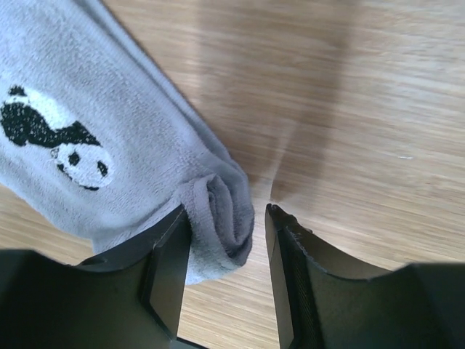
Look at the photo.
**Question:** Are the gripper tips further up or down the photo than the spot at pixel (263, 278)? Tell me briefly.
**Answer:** In the photo, the gripper tips appear further up.

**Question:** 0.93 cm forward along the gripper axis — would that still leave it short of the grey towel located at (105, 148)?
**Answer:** Yes

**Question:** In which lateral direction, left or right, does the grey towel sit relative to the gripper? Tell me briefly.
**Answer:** Hmm, left.

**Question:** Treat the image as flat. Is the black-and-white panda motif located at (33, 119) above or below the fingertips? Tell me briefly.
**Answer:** The black-and-white panda motif located at (33, 119) appears above the fingertips in the image.

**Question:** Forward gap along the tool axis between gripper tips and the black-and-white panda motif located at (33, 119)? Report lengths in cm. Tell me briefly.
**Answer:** Roughly 3.4 cm.

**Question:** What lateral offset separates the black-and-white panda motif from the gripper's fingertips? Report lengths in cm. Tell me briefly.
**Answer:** Roughly 10.3 cm to the left.

